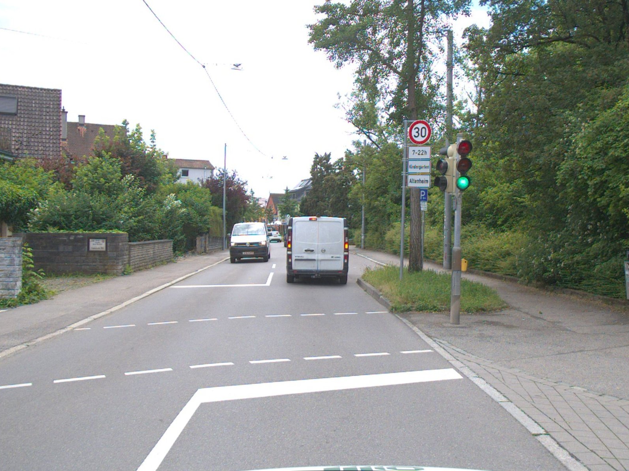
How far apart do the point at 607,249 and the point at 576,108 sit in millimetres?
3820

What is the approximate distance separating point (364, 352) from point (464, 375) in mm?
1671

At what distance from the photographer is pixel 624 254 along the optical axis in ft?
41.3

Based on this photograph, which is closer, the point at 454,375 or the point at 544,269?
the point at 454,375

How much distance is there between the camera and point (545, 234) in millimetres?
17087

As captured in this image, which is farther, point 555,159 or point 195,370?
point 555,159

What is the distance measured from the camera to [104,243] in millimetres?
20403

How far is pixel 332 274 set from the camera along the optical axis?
18164 mm

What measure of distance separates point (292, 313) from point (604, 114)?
7.98m

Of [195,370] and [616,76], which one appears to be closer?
[195,370]

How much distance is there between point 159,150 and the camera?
29.8 metres

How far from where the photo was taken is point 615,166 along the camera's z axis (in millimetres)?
11521

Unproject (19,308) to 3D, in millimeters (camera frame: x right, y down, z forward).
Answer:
(-5803, 1373, 12741)

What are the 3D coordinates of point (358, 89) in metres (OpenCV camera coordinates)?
(1.26, -3.99, 18.14)

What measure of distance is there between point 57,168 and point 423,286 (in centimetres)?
2680

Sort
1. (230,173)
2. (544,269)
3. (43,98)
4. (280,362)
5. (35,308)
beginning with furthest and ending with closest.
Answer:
(230,173) > (43,98) > (544,269) > (35,308) > (280,362)

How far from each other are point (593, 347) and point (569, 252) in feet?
21.3

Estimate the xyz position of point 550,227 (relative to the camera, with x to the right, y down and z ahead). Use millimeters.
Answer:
(6287, -193, 16690)

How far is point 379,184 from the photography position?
149 ft

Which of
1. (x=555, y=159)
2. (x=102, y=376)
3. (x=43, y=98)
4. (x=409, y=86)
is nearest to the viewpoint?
(x=102, y=376)

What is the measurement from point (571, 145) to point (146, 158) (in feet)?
62.8

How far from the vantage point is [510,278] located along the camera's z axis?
18934 millimetres

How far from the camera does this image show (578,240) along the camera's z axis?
14631 millimetres
